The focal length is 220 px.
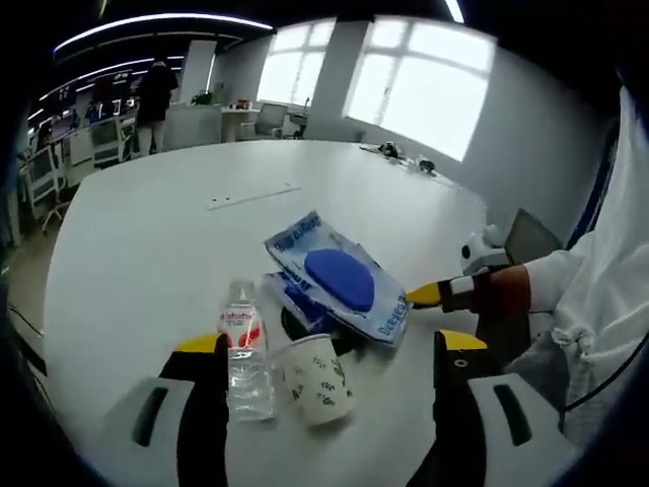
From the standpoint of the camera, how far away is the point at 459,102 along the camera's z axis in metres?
1.675

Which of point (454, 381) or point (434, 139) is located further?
point (434, 139)

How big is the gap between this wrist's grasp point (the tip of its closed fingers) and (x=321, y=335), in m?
0.078

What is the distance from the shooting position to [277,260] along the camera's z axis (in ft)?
0.921

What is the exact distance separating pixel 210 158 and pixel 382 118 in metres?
2.377

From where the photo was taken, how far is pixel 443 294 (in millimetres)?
263

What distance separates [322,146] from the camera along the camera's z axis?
1.230 m

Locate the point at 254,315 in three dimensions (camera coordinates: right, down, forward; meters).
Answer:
(-0.079, 0.076, 0.203)

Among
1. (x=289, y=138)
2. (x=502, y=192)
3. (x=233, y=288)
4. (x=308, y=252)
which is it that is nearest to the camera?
(x=233, y=288)

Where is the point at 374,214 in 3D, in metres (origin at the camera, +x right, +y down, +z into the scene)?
(0.125, -0.077, 0.597)

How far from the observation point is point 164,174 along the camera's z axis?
509 mm

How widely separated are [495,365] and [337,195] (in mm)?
611

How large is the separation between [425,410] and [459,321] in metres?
0.197

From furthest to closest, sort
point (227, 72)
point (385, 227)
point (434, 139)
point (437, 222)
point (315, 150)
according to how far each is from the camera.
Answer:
1. point (227, 72)
2. point (434, 139)
3. point (315, 150)
4. point (437, 222)
5. point (385, 227)

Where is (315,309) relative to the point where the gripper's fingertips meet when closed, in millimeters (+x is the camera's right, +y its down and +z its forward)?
(-16, 34, 132)

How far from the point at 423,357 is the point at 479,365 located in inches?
9.25

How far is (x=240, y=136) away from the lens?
8.873ft

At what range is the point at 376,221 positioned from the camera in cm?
56.3

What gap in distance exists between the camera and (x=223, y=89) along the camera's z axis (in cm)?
422.7

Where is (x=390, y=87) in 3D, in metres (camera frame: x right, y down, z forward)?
(0.758, -1.940, 2.110)

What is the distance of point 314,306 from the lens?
0.256m

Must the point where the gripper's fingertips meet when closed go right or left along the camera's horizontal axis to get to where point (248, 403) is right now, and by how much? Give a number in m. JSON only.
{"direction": "left", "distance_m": 0.074}

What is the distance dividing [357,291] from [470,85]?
2.633 m

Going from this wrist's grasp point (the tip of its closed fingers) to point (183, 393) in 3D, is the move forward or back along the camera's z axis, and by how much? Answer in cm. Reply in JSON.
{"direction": "back", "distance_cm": 7.7}

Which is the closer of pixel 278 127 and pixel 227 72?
pixel 278 127

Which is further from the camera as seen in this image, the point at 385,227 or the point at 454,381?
the point at 385,227

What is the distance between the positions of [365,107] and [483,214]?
220.2 cm
